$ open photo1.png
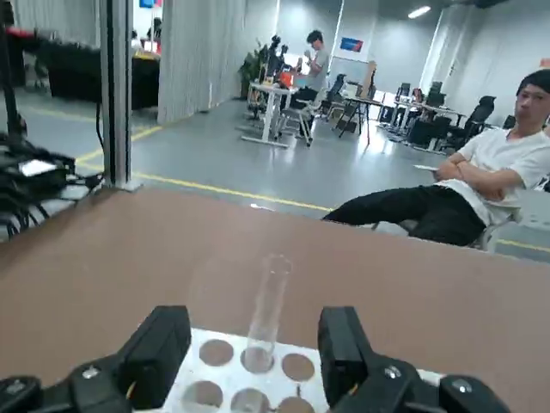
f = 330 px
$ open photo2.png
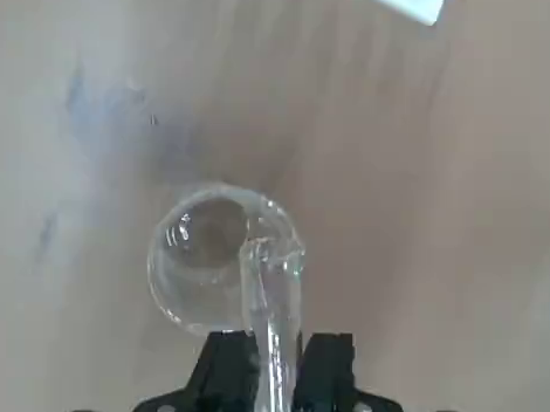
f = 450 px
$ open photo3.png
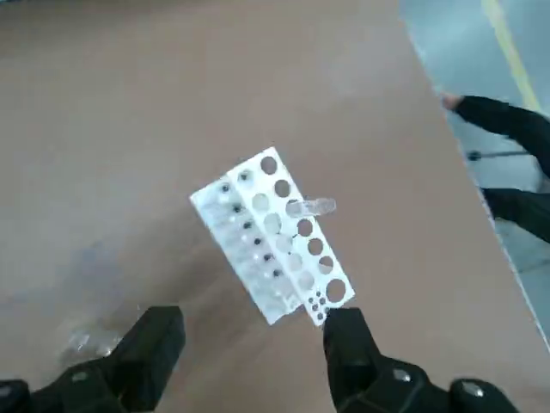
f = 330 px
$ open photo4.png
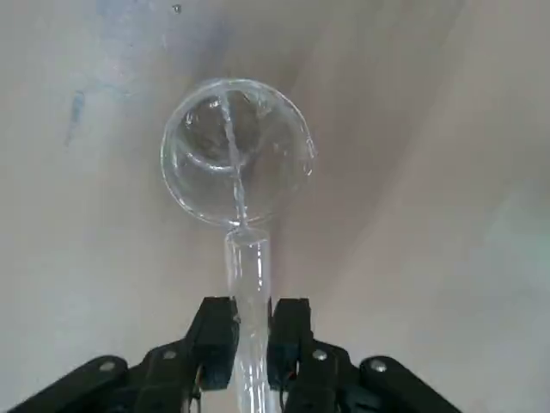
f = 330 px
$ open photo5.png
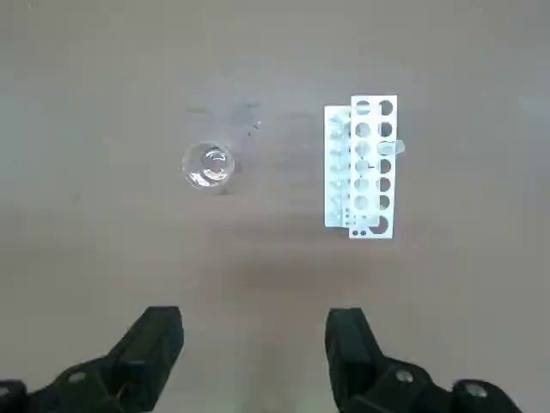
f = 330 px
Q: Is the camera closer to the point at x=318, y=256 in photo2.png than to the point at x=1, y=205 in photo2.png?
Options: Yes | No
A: No
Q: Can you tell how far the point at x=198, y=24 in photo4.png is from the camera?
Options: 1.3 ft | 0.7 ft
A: 0.7 ft
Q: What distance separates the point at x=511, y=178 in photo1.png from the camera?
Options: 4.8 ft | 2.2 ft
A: 4.8 ft
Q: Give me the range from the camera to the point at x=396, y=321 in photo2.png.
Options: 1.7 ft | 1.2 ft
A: 1.2 ft
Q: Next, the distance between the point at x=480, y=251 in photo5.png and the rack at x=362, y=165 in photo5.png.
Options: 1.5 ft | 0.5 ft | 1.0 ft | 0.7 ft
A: 1.0 ft
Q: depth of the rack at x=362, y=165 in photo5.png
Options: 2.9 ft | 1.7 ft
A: 1.7 ft
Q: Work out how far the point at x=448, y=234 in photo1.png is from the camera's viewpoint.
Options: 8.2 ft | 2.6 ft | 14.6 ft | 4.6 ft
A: 4.6 ft
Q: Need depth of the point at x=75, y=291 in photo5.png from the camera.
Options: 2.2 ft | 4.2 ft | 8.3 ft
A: 2.2 ft
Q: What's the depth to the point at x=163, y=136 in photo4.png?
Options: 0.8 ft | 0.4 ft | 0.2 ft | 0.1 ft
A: 0.8 ft
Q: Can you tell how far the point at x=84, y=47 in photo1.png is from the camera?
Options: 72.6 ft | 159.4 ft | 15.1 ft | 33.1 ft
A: 15.1 ft
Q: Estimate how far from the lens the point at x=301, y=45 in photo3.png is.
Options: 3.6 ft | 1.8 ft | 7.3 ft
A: 1.8 ft
